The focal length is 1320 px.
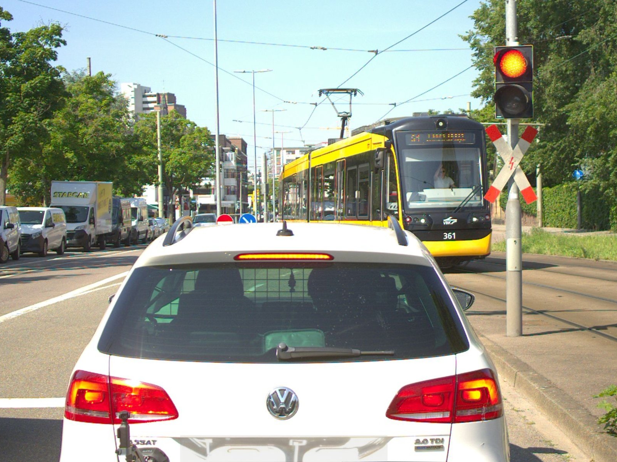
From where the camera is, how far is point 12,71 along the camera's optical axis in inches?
2315

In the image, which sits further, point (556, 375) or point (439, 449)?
point (556, 375)

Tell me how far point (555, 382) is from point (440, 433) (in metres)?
6.05

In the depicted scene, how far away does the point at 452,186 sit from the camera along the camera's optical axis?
30705 mm

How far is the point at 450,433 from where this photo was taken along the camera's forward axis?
445 centimetres

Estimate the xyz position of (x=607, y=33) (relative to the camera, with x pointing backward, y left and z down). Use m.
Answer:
(-54.72, -12.40, -8.14)

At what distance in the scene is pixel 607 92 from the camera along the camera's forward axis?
52.3 m

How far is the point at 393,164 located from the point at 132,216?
38852 millimetres

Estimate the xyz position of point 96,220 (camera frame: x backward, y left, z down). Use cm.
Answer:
(-5797, 926, -48)

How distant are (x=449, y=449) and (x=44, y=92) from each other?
52812mm

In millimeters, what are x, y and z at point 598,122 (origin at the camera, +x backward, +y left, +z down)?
(-52960, -11636, -4347)

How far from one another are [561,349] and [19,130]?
1722 inches

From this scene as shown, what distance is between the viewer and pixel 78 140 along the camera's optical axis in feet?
213

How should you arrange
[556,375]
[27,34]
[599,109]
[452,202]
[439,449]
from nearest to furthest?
[439,449]
[556,375]
[452,202]
[599,109]
[27,34]

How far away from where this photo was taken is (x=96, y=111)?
65.6 m

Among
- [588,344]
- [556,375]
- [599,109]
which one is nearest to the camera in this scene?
[556,375]

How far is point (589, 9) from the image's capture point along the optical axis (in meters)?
60.7

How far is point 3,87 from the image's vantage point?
56.1m

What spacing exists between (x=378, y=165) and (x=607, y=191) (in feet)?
122

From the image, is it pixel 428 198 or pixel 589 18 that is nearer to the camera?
pixel 428 198

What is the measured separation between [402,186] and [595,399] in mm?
20398

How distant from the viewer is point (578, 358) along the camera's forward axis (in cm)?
1180

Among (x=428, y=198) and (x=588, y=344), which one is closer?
(x=588, y=344)
